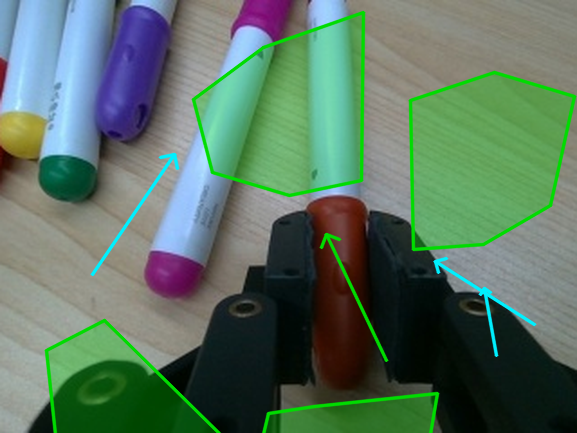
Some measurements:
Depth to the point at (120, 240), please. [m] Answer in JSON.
{"answer_m": 0.118}
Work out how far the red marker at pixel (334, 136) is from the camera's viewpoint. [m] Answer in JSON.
{"answer_m": 0.103}
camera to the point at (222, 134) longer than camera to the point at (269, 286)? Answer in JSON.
{"answer": true}
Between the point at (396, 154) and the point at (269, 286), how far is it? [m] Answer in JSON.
{"answer_m": 0.076}
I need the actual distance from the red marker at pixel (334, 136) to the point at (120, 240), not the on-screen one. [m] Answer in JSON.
{"answer_m": 0.070}
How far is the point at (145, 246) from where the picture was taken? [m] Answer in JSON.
{"answer_m": 0.117}
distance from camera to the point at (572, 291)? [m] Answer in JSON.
{"answer_m": 0.107}
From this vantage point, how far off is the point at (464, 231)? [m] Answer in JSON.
{"answer_m": 0.115}
